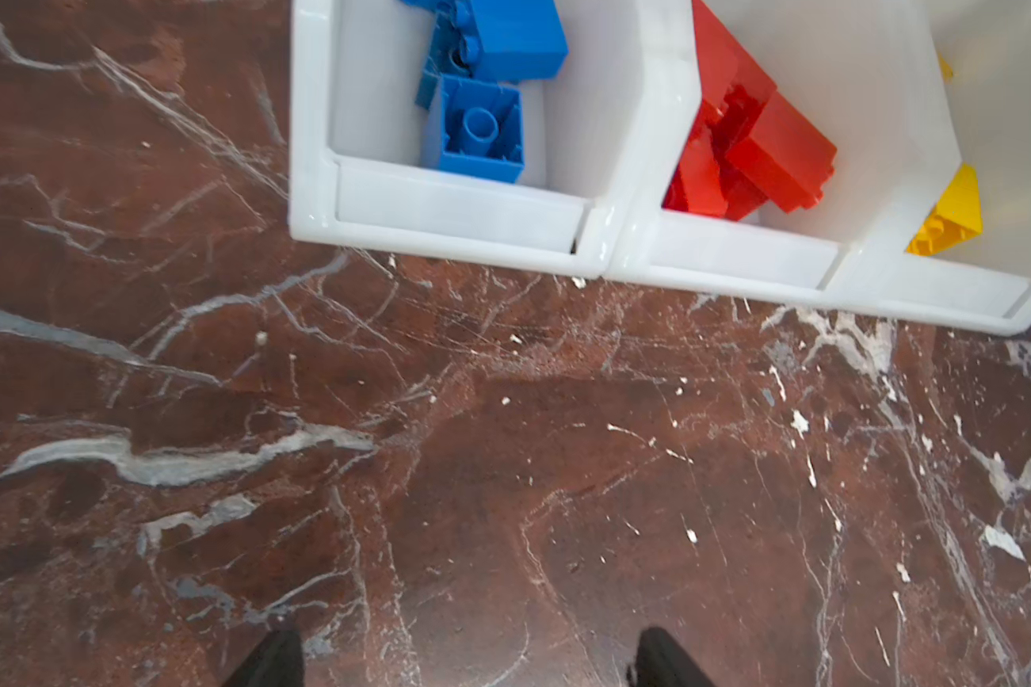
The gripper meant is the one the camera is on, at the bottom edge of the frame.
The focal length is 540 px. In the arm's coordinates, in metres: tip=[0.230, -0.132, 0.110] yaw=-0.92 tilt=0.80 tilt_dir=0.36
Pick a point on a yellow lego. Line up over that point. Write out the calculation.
Yellow lego: at (954, 223)
Where the gripper would land: (381, 593)
Offset right in the image ≈ 0.286 m
Offset up in the image ≈ 0.159 m
Image right, in the arm's axes = (cos(yaw), sin(yaw)) = (cos(-0.92), sin(-0.92)) = (0.606, -0.796)
Image up, in the arm's axes = (-sin(yaw), cos(yaw)) = (0.796, 0.606)
Move = offset right * image right + offset up * image up = 0.286 * (0.606, -0.796) + 0.159 * (0.796, 0.606) = (0.300, -0.131) m
Target = tip + move = (0.230, -0.132) + (0.300, -0.131) = (0.530, -0.263) m
Distance to move = sqrt(0.300^2 + (-0.131)^2) = 0.327 m
Lined up to begin with (within 0.02 m)? 0.327 >= 0.02, so no
